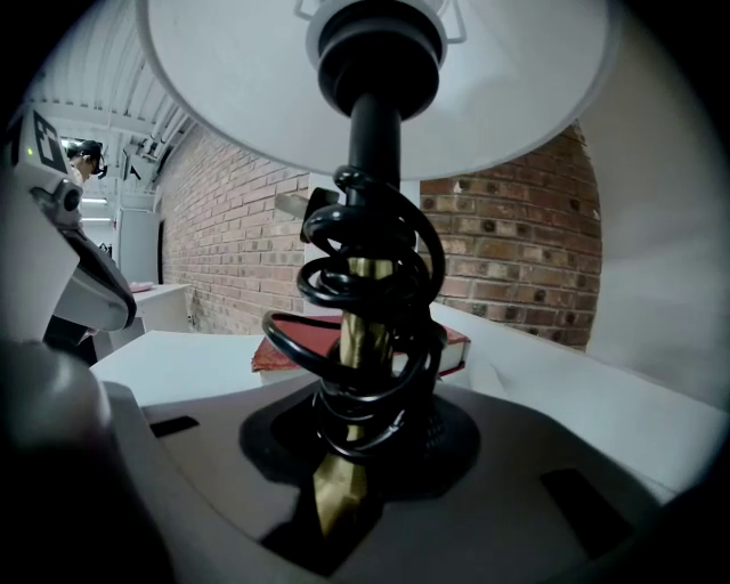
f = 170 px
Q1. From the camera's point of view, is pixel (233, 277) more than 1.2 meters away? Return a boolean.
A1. False

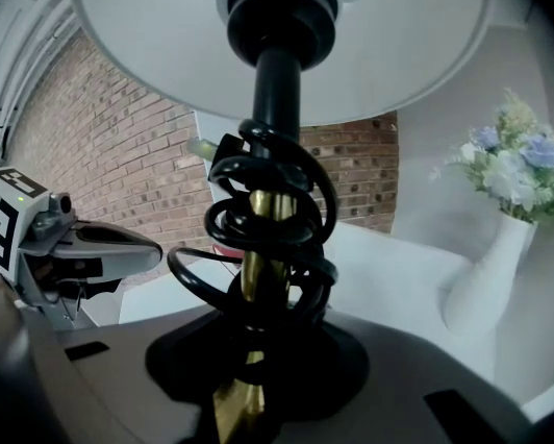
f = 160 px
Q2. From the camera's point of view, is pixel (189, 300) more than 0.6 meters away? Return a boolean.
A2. False

